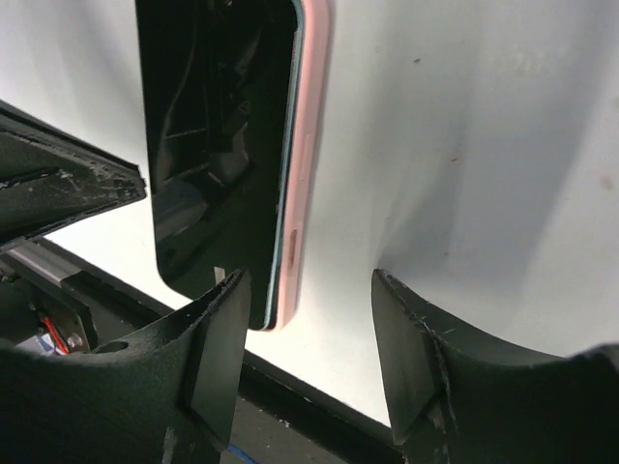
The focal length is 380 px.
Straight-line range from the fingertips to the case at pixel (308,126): 58mm.
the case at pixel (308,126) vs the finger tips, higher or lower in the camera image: Higher.
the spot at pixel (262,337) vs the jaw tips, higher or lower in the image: Lower.
